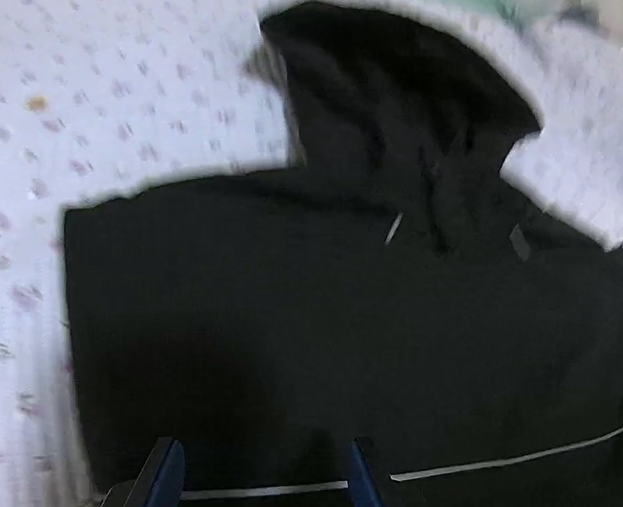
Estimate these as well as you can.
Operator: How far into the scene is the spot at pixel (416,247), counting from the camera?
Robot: Approx. 0.24m.
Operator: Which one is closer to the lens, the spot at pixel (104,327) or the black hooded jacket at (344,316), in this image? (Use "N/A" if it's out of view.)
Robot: The spot at pixel (104,327).
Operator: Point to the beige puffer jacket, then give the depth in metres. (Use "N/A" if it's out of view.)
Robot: N/A
